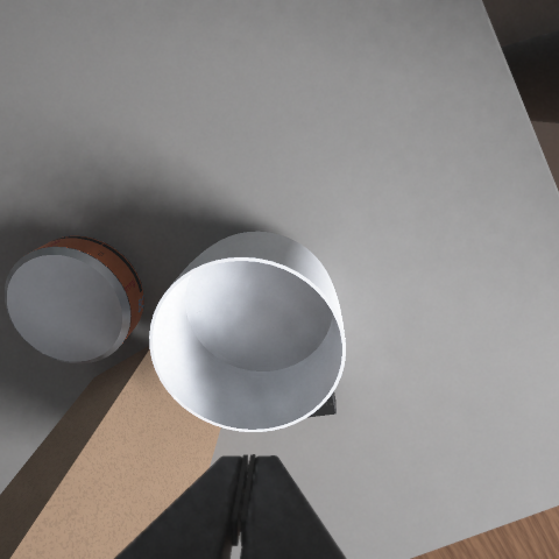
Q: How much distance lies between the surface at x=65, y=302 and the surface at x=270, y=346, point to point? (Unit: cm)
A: 14.2 centimetres
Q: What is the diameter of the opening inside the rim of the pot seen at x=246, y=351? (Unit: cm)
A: 11.1 centimetres
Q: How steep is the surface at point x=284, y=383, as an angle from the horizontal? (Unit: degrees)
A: 86 deg
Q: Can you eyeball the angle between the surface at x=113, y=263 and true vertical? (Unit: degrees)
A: 1 deg
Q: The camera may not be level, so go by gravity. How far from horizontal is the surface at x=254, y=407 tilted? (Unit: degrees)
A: 89 deg
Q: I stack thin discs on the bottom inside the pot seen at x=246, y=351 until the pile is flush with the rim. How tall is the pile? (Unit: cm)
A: 6.3 centimetres
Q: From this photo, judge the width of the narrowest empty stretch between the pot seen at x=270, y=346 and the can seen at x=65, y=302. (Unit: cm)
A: 2.6 centimetres
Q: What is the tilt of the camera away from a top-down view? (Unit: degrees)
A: 21 deg
